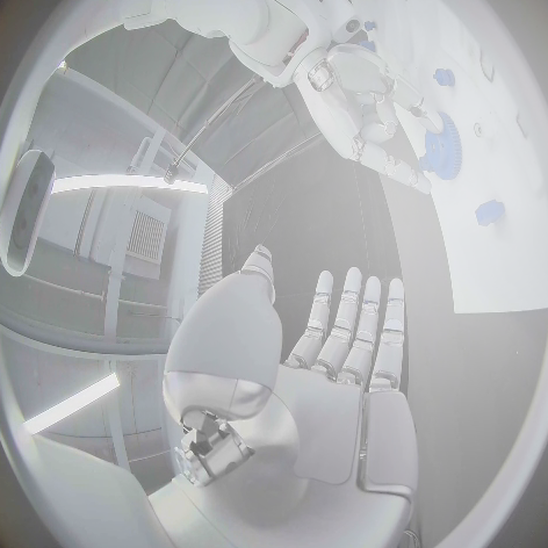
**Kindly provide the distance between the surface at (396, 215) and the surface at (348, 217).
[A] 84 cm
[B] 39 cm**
B

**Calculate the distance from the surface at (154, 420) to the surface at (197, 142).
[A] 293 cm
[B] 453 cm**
A

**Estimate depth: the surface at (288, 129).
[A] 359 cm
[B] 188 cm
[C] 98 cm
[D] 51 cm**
C

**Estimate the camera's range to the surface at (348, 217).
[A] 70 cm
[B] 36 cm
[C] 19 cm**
A

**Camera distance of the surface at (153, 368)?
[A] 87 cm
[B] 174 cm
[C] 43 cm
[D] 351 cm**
B

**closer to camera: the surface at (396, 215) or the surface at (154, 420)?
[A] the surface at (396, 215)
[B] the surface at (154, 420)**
A

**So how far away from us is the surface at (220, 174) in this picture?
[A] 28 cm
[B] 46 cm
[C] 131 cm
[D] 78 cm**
C

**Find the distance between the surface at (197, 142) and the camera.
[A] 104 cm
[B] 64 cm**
A

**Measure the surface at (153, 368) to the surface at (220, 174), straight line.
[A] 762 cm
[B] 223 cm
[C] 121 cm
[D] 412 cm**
B

